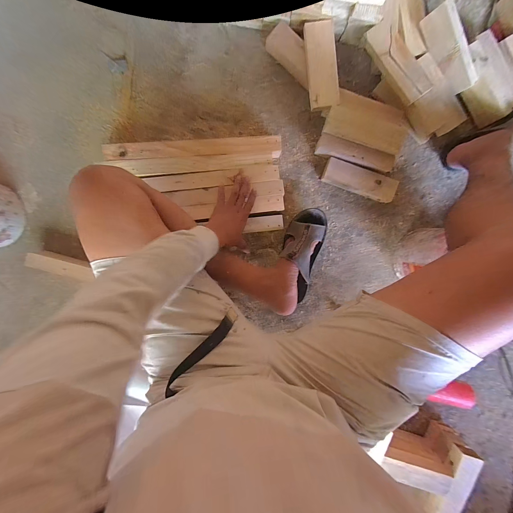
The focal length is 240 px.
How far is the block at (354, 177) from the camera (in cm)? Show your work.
Opposite edges: (324, 168), (395, 193)
Real size ≈ 20.0 cm
Size in pixels = √((395 − 324)² + (193 − 168)²) = 75 px
Depth = focal length × real size / size in pixels = 240 × 20.0 / 75 = 64.0 cm
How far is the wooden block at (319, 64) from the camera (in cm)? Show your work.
Opposite edges: (317, 21), (324, 109)
Real size ≈ 21.1 cm
Size in pixels = √((324 − 317)² + (109 − 21)²) = 88 px
Depth = focal length × real size / size in pixels = 240 × 21.1 / 88 = 57.5 cm
